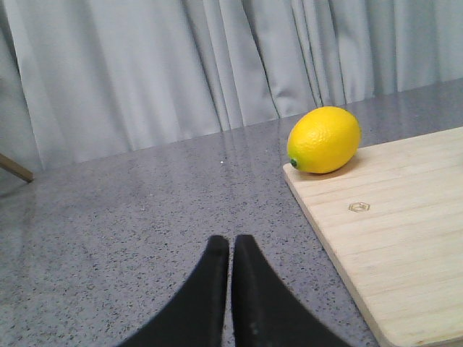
Width of the lemon at x=323, y=140 please. In cm, please. Round it. Say it as you would aloud. -> Seven centimetres
distance from camera to the lemon at x=323, y=140, in cm? Round it. Say it as you would aloud. -> Thirty-five centimetres
